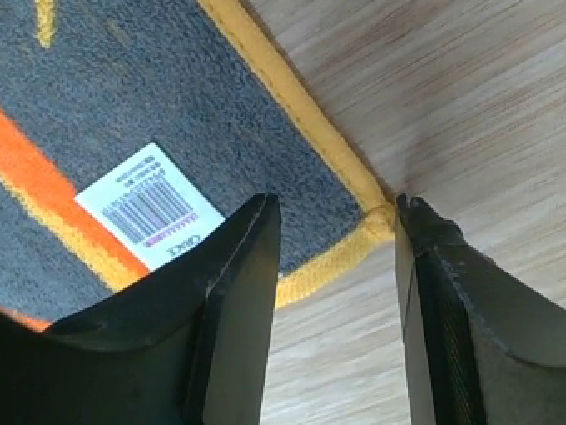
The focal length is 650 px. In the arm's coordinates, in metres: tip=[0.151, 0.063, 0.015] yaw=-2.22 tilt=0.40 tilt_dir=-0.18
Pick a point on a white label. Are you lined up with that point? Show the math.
White label: pixel (153, 210)
Going straight down, the gripper lands at: (339, 200)
Offset right in the image ≈ -0.048 m
Offset up in the image ≈ -0.008 m
Image right, in the arm's axes = (cos(yaw), sin(yaw)) = (cos(-2.22), sin(-2.22)) = (-0.605, -0.797)
Image up, in the arm's axes = (-sin(yaw), cos(yaw)) = (0.797, -0.605)
Move = offset right × image right + offset up × image up = -0.048 × (-0.605, -0.797) + (-0.008) × (0.797, -0.605) = (0.023, 0.043) m
Goal = tip + move = (0.151, 0.063) + (0.023, 0.043) = (0.174, 0.106) m
Length of the move = √(0.023² + 0.043²) = 0.049 m
Lined up (within 0.02 m)? 0.049 ≥ 0.02, so no
